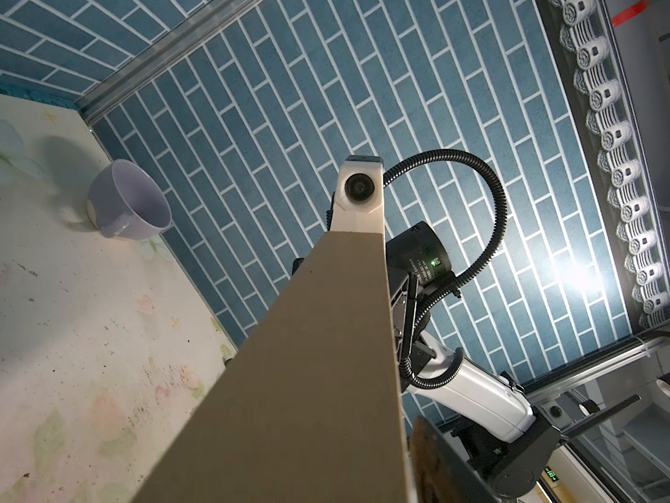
* **the mug at (129, 210) width, estimated:** 12.2 centimetres
* **distance from camera to the mug at (129, 210):** 44.4 centimetres
